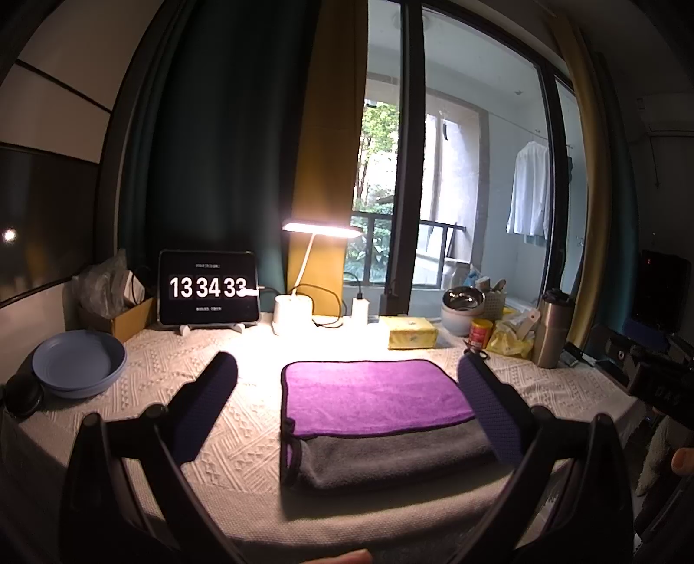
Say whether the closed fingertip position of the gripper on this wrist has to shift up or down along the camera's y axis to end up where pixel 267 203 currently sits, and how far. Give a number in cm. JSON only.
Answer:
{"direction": "up", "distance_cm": 21.7}

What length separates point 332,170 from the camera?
1.900 ft

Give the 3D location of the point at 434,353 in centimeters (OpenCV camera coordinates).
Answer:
(20.2, 16.4, 55.5)

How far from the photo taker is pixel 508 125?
1999 millimetres

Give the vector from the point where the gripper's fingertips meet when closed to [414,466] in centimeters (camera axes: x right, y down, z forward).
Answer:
(7.3, 15.9, 8.9)

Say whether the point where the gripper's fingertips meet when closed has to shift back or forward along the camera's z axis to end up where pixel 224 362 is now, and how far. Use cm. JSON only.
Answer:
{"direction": "back", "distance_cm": 3.8}

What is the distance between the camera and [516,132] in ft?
6.51

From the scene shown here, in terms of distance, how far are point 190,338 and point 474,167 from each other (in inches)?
104.62

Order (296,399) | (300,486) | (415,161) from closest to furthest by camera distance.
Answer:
(300,486) → (296,399) → (415,161)

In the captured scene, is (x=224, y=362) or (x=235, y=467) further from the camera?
(x=235, y=467)

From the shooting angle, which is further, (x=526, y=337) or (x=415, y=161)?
(x=415, y=161)

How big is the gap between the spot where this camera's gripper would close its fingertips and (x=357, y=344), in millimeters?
473

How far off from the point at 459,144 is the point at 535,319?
237.2cm

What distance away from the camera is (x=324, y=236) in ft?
2.04

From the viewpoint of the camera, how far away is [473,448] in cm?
23.6

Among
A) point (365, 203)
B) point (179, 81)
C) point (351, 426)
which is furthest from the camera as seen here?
point (365, 203)

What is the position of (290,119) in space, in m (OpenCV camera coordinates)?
(-0.127, -0.378, 0.535)

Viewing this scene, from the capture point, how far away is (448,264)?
2.48 metres

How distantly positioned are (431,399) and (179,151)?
765 mm

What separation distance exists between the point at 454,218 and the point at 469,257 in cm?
42.2

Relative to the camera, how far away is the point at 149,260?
57.0 centimetres

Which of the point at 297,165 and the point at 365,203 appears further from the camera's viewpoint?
the point at 365,203

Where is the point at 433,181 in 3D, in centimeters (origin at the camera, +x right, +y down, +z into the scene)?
(91.5, -101.0, 249.7)

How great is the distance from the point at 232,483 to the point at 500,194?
109.25 inches

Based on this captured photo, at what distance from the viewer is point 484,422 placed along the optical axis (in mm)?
78

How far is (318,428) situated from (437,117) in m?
2.73

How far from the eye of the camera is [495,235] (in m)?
2.28
